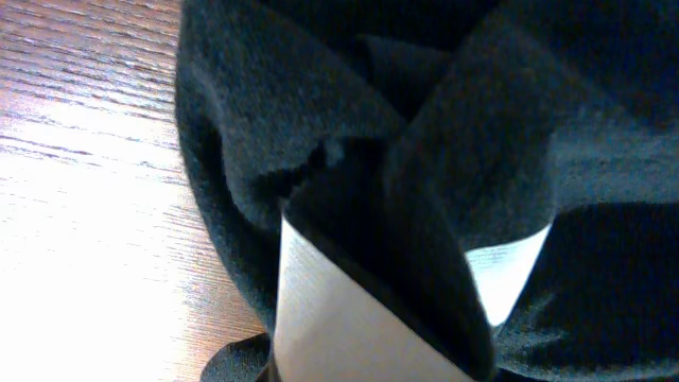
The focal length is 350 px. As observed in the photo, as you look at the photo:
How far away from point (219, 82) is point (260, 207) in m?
0.032

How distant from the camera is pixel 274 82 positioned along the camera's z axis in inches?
3.02

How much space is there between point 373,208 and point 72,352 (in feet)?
0.581

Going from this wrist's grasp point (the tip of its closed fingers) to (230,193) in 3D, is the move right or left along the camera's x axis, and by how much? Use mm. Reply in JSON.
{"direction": "left", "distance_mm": 29}

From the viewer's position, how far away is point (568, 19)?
3.20 inches

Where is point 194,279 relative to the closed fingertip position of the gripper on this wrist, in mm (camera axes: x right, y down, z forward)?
(-55, 0, 36)

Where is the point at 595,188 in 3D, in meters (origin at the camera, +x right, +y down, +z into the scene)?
(0.078, -0.001, 0.104)

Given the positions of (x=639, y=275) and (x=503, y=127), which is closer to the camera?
(x=503, y=127)

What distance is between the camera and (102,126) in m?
0.098

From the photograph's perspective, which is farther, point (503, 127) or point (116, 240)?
point (116, 240)

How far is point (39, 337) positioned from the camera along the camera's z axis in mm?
156

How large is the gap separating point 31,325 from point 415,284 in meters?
0.179

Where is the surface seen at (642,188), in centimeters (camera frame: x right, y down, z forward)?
(9.3, -0.1, 10.5)

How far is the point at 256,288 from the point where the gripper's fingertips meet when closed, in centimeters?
2.5

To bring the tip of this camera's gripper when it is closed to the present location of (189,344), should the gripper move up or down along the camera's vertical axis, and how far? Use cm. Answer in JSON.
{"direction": "down", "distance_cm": 3.6}

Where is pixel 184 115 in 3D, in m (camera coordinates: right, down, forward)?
(-0.040, -0.020, 0.088)

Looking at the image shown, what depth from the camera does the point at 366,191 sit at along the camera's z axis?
7.6 centimetres

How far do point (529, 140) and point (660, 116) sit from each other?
0.129ft

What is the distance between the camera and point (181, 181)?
0.107m

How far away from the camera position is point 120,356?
0.162 m

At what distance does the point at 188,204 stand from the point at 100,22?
0.178 feet

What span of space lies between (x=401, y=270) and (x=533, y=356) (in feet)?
0.349

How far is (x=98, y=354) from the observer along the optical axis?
0.533 feet

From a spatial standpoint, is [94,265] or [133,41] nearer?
[133,41]

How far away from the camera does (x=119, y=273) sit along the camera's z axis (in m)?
0.131
